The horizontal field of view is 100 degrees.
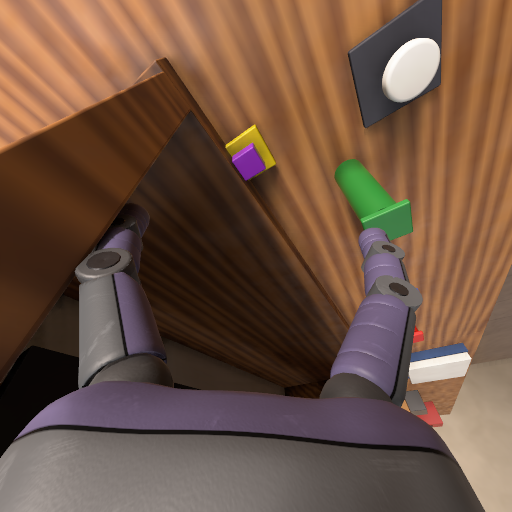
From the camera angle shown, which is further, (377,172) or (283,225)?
(283,225)

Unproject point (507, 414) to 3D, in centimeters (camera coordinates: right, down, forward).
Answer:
(451.7, 284.7, 383.7)

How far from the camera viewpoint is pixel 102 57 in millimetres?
238

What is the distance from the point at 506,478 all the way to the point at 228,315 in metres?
6.14

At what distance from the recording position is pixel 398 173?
350 millimetres

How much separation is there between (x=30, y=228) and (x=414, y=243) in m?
0.58

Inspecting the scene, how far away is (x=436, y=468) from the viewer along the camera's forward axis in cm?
3.3

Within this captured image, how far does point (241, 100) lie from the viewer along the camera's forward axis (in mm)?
271

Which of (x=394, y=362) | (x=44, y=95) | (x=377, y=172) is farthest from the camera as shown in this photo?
(x=377, y=172)

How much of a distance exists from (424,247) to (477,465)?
5.97 m

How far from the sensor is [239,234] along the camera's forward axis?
14.94 inches

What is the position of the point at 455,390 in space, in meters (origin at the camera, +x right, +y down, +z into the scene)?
(1.532, 1.033, 1.640)

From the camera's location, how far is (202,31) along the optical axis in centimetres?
22.7

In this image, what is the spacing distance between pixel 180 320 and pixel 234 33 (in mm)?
590

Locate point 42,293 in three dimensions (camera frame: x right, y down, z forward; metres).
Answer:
(-0.067, 0.012, 0.067)

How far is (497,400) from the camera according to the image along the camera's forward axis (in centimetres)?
398.5

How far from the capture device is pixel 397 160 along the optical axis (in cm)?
33.4

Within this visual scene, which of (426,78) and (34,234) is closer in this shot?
(34,234)

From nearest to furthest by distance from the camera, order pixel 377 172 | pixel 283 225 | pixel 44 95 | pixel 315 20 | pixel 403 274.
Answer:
1. pixel 403 274
2. pixel 315 20
3. pixel 44 95
4. pixel 377 172
5. pixel 283 225

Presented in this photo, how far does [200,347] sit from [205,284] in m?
0.37

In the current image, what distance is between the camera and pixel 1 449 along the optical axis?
239 mm

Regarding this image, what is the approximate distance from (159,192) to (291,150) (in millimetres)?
205

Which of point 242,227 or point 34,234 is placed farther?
point 242,227
